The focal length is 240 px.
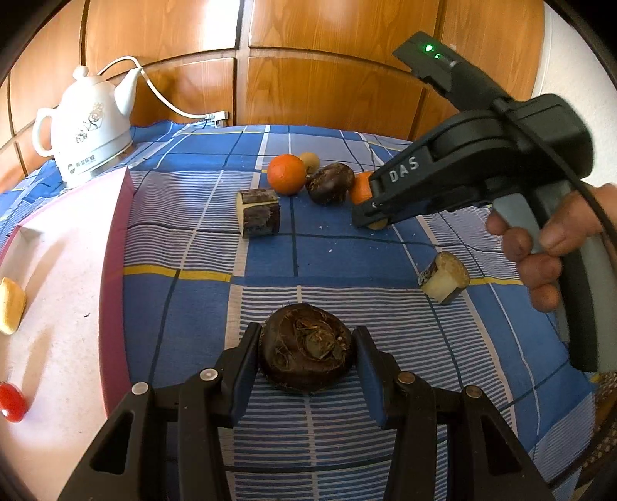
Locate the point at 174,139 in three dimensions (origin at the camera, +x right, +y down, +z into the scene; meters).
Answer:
(-0.220, -0.215, 0.307)

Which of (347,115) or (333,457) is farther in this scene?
(347,115)

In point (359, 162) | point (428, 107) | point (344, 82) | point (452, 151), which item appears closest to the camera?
point (452, 151)

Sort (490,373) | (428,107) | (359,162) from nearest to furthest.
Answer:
(490,373)
(359,162)
(428,107)

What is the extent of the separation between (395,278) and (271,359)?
111 millimetres

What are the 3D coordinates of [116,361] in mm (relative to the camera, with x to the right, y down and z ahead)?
(-90, 44, 79)

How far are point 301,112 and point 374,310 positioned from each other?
1.408ft

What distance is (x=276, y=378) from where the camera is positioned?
0.10 meters

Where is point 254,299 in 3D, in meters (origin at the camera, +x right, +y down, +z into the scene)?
(-0.031, 0.018, 0.136)

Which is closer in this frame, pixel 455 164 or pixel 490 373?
pixel 455 164

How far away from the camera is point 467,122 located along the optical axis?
62 mm

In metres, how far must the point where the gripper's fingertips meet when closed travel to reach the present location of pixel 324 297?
0.03

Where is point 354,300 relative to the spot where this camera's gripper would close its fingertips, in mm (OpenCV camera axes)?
(31, -15, 16)

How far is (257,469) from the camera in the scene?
73 mm

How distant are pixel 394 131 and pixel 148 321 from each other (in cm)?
55.4

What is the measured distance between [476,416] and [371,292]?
110 mm

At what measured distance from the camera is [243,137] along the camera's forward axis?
32.5 cm

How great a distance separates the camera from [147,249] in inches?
5.77

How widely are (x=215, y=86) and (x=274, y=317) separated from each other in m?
0.47

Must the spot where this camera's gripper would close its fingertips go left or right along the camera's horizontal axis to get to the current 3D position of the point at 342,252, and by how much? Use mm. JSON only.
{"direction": "right", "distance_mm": 27}

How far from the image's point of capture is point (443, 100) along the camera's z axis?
0.37 m

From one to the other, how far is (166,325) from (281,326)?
2.70 inches

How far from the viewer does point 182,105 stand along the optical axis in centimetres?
34.4

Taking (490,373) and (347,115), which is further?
(347,115)

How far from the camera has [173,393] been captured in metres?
0.07

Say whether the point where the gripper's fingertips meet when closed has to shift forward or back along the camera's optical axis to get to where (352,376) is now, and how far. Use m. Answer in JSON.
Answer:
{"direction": "back", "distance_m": 0.020}

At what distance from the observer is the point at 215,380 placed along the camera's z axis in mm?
69
